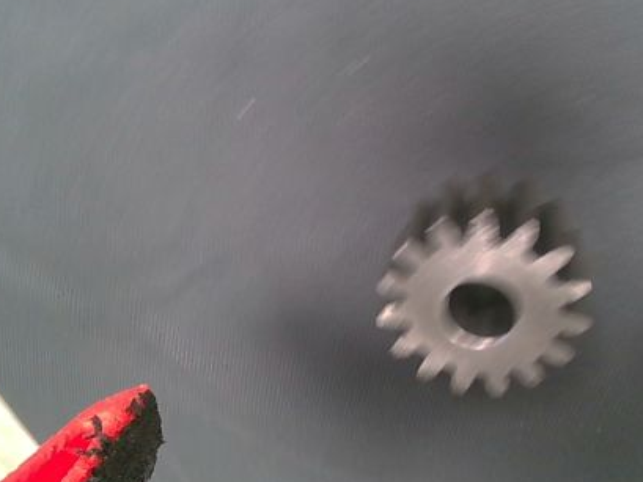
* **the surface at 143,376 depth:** 19.1 centimeters.
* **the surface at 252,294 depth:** 16.6 centimeters.
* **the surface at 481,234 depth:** 11.2 centimeters.
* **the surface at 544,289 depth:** 11.3 centimeters.
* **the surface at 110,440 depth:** 8.2 centimeters.
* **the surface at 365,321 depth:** 15.9 centimeters.
